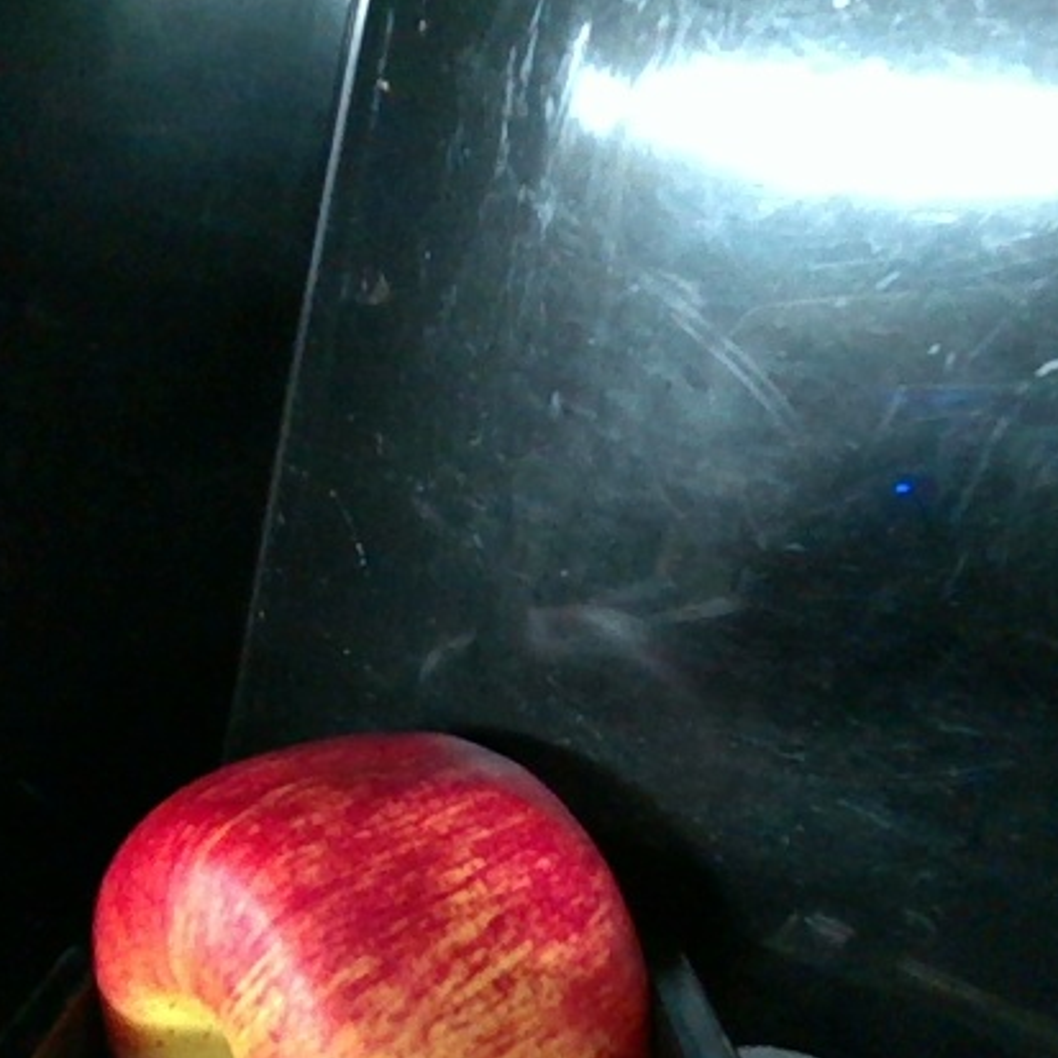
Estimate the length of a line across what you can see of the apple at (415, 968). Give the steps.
Physical size ≈ 7.1 cm
Edges: (96, 968), (644, 968)
Apparent size = 644 − 96 = 548 px
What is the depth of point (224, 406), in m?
0.157
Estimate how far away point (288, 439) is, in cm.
16.9
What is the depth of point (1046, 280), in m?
0.116
